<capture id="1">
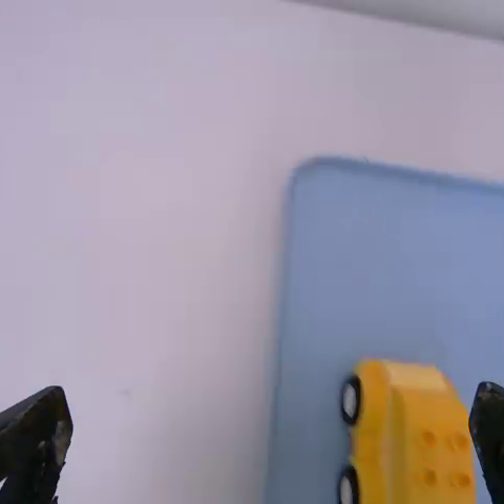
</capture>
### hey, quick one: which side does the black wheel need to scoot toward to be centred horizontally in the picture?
left

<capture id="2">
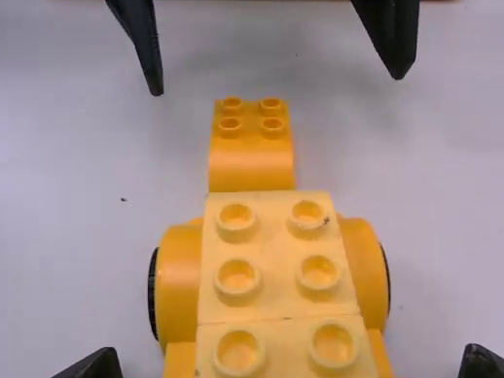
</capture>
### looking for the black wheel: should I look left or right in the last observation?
left

